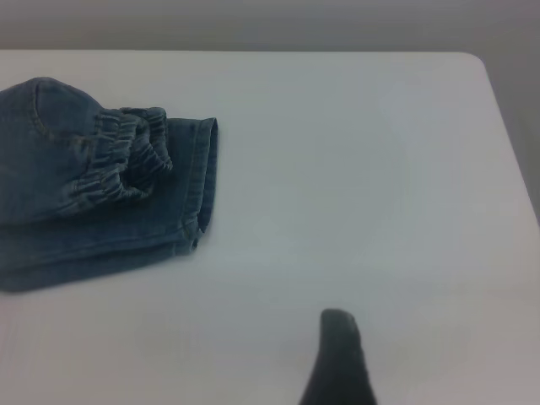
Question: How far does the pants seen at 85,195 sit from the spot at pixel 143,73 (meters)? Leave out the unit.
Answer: 0.300

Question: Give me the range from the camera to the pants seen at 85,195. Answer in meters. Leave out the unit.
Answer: 0.501

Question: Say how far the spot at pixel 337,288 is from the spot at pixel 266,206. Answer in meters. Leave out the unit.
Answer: 0.127

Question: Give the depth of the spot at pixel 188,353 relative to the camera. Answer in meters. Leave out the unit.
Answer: 0.475

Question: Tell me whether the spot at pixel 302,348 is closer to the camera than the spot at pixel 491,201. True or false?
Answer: True

